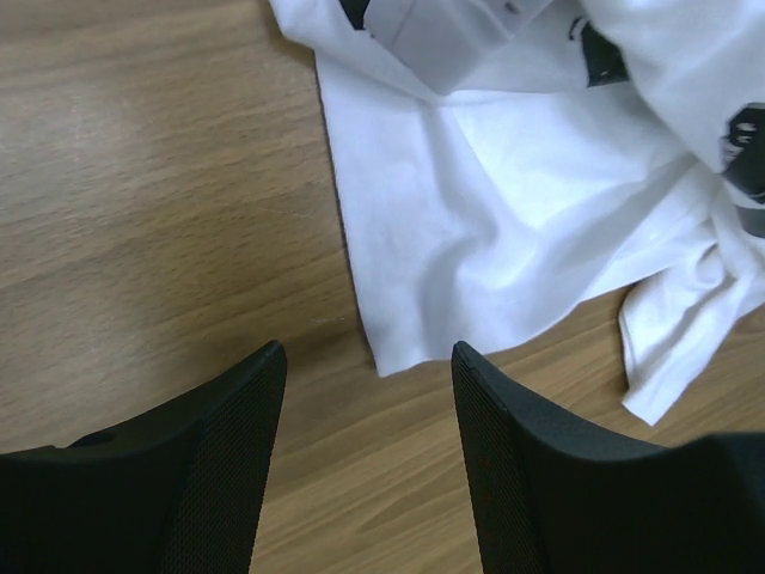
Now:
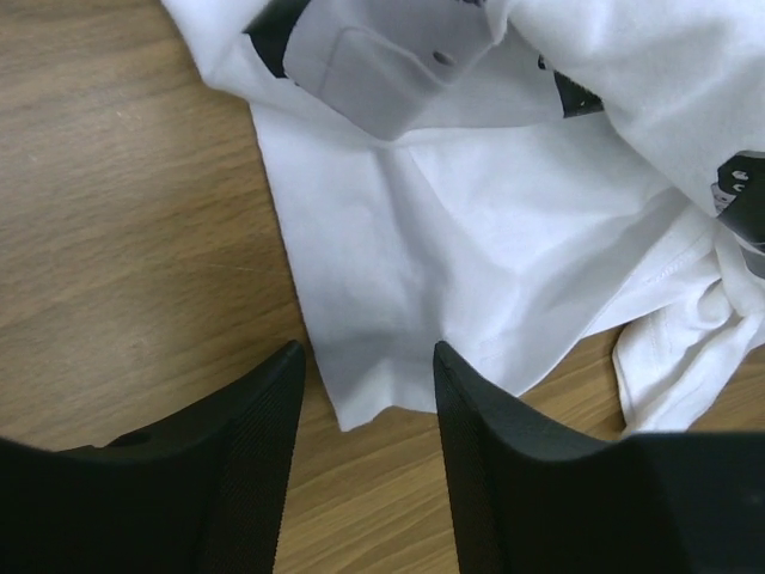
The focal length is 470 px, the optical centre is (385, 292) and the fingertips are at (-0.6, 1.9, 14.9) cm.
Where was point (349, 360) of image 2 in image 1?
[388, 307]
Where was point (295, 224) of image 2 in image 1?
[349, 174]
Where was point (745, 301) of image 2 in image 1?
[738, 263]
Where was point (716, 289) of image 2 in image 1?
[712, 253]
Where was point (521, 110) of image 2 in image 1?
[552, 77]
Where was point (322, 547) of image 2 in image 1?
[352, 496]
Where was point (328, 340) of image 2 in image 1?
[370, 286]
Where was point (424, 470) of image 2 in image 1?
[449, 423]
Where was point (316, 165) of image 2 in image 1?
[370, 120]
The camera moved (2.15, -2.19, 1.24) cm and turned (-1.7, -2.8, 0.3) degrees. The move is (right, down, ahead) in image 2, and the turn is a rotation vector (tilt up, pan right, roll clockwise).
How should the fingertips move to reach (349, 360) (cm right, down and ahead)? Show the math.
Match in image 1: (388, 307)
Lens distortion: small
Corrected for the turn = (388, 307) rotated by (1.7, 2.8, -0.3) degrees = (411, 293)
Parallax in y = 293 - 360 = -67 px
Pixels from centre = 293 - 292 = 1 px
Depth = (focal length * move down - pixels from centre * move ahead) / parallax = (470 * (-2.19) - 1 * 1.24) / (-67) = (-1029.3 - 1.24) / (-67) = -1030.54 / (-67) = 15.4 cm
Right of the camera = (x - centre x) * depth / focal length = (349 - 385) * 15.4 / 470 = -1.2 cm
Down from the camera = (y - centre y) * depth / focal length = (360 - 292) * 15.4 / 470 = 2.2 cm
From the fingertips = (right, down, depth) - fingertips = (-1.2, 2.2, 15.4) - (-0.6, 1.9, 14.9) = (-0.6, 0.3, 0.5) cm
Would closing now pinch that exact spot? yes
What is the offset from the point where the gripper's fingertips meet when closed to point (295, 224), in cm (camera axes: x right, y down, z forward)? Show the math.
Match in image 1: (349, 174)
Lens distortion: small
Corrected for the turn = (349, 174) rotated by (1.7, 2.8, -0.3) degrees = (371, 160)
Parallax in x = 371 - 295 = 76 px
Pixels from centre = 371 - 385 = -14 px
Depth = (focal length * move right - pixels from centre * move ahead) / parallax = (470 * 2.15 - (-14) * 1.24) / 76 = (1010.5 - (-17.36)) / 76 = 1027.86 / 76 = 13.5 cm
Right of the camera = (x - centre x) * depth / focal length = (295 - 385) * 13.5 / 470 = -2.6 cm
Down from the camera = (y - centre y) * depth / focal length = (224 - 292) * 13.5 / 470 = -2.0 cm
From the fingertips = (right, down, depth) - fingertips = (-2.6, -2.0, 13.5) - (-0.6, 1.9, 14.9) = (-2.0, -3.9, -1.4) cm
Would closing now pinch that exact spot? no
